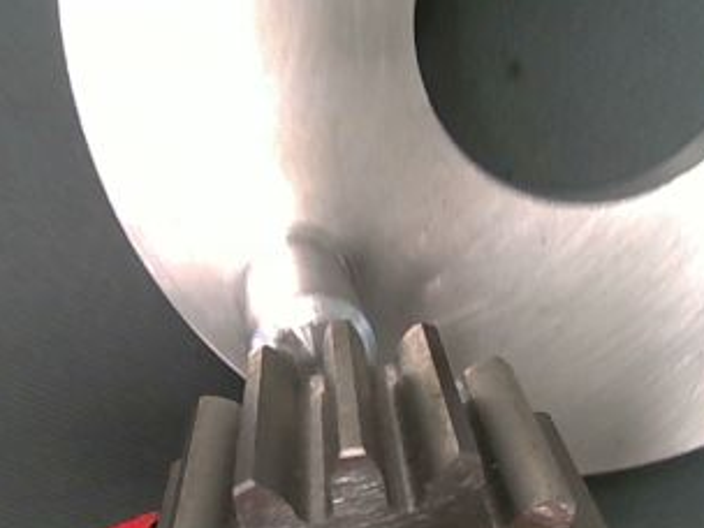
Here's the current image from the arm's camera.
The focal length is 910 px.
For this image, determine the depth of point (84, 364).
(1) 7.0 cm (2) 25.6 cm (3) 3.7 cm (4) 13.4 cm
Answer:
(4)
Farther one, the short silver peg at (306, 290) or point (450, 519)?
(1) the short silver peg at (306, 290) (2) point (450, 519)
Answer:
(1)
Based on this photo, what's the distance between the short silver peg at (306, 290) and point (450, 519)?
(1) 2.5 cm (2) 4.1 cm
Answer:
(2)
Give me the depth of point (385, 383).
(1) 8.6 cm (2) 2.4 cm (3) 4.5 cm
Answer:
(1)
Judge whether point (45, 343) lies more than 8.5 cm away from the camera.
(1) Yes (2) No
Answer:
(1)
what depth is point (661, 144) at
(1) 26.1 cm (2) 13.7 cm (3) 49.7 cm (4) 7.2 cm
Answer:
(2)
